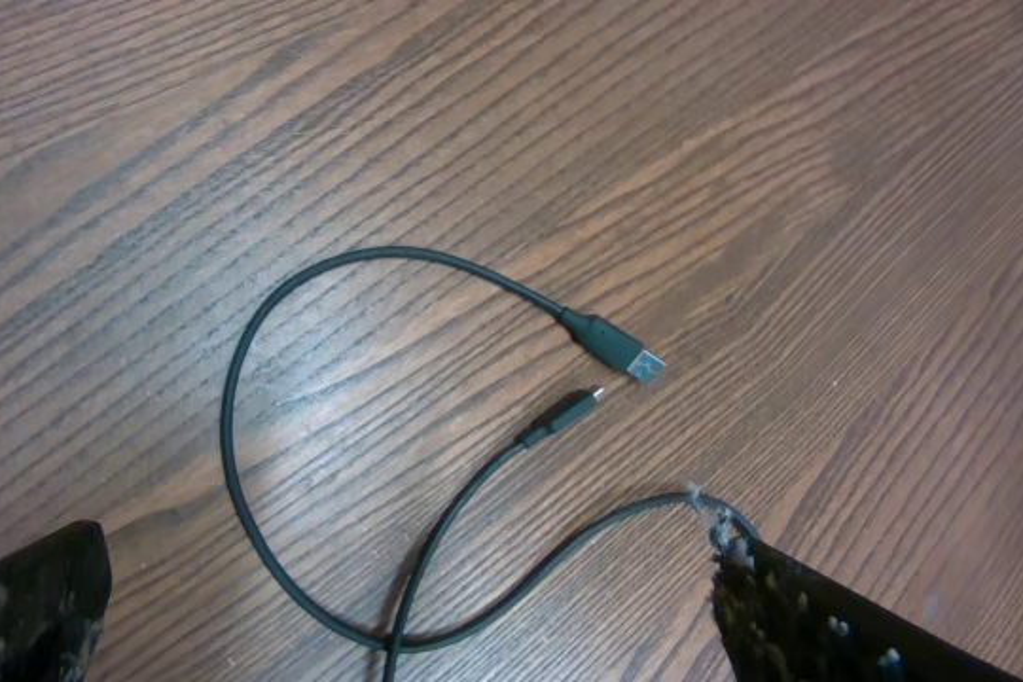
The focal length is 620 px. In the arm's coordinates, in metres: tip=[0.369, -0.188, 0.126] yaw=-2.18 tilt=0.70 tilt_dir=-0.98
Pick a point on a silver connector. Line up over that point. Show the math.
Silver connector: pixel (646, 366)
Spot straight below the gripper: (313, 500)
Offset right in the image ≈ 0.136 m
Offset up in the image ≈ 0.053 m
Image right, in the arm's axes = (cos(yaw), sin(yaw)) = (cos(-2.18), sin(-2.18)) = (-0.572, -0.820)
Image up, in the arm's axes = (-sin(yaw), cos(yaw)) = (0.820, -0.572)
Move = offset right × image right + offset up × image up = 0.136 × (-0.572, -0.820) + 0.053 × (0.820, -0.572) = (-0.034, -0.142) m
New position = tip + move = (0.369, -0.188) + (-0.034, -0.142) = (0.335, -0.330) m
Distance to move = √((-0.034)² + (-0.142)²) = 0.146 m
Lined up to begin with (within 0.02 m)? 0.146 ≥ 0.02, so no
